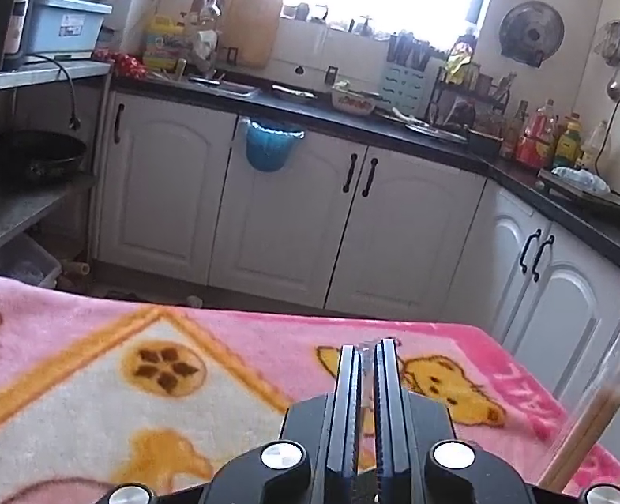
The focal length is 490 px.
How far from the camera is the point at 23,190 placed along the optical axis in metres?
1.16

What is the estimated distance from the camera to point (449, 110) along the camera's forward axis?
187.5 centimetres

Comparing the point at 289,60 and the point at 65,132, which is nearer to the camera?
the point at 65,132

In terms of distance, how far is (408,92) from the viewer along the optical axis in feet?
6.36

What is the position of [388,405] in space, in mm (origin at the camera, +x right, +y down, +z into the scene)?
(15, 30, 92)

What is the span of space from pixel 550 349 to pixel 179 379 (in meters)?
0.88

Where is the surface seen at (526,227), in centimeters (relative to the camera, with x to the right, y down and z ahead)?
(58.9, -6.6, 123.9)

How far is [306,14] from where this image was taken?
1.87 metres

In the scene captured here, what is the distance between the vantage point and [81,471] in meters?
0.34

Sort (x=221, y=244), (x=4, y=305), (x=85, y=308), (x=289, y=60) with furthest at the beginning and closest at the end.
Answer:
(x=289, y=60)
(x=221, y=244)
(x=85, y=308)
(x=4, y=305)

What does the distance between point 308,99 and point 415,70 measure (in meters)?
0.51

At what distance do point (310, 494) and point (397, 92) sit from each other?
2.03 m

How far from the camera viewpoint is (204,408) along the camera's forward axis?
449mm

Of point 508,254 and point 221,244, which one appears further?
point 221,244

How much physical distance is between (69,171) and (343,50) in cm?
119.7

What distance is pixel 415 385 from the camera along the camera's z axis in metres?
0.56

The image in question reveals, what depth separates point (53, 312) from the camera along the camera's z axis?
52.0 centimetres

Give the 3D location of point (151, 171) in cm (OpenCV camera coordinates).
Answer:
(-51.5, -25.5, 150.2)

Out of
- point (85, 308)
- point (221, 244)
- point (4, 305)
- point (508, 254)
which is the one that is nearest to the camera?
point (4, 305)

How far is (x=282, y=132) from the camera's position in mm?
1358

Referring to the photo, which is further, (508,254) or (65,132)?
(65,132)

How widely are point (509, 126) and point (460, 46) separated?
15.90 inches

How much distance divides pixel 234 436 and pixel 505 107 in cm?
187.3
